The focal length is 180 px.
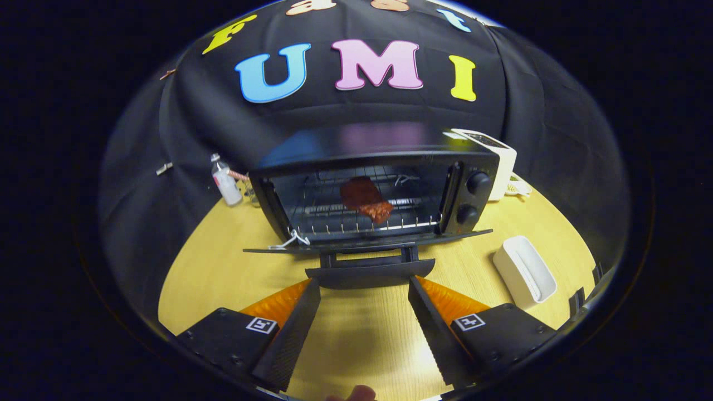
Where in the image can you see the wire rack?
(334, 214)

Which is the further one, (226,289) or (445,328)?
(226,289)

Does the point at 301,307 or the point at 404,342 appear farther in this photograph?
the point at 404,342

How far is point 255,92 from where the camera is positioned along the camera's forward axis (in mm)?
468

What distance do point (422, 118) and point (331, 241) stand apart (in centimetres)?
68.2

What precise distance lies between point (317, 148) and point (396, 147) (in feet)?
0.33

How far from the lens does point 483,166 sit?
193 mm

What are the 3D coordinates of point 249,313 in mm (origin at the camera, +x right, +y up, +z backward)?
(-66, -72, -74)

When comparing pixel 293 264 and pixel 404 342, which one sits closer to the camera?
pixel 404 342

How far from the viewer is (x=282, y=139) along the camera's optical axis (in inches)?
24.43

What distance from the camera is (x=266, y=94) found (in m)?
0.49

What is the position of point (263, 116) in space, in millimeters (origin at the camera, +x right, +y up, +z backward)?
(-378, 405, -543)

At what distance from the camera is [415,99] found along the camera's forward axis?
1.940 ft

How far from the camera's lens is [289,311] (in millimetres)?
86

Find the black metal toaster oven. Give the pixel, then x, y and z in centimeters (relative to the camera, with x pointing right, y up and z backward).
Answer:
(384,152), at (2.4, 6.7, -18.7)

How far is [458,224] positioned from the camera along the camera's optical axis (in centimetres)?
25.6

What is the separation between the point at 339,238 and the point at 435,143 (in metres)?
0.21

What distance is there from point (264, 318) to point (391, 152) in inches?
7.83

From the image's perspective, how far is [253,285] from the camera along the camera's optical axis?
242 mm
